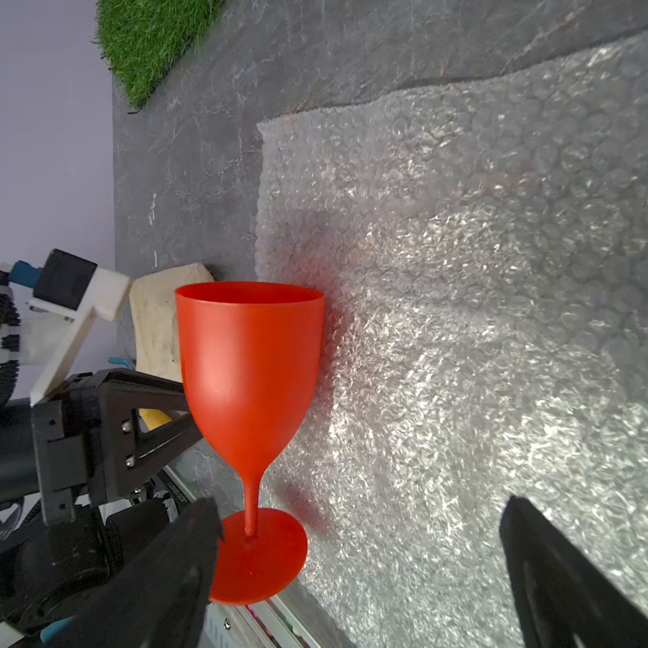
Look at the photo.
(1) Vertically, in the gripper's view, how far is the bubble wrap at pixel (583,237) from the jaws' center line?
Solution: 5.0 cm up
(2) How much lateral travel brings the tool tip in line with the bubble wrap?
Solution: 8.6 cm to the right
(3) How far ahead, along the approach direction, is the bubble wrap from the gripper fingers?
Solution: 7.6 cm
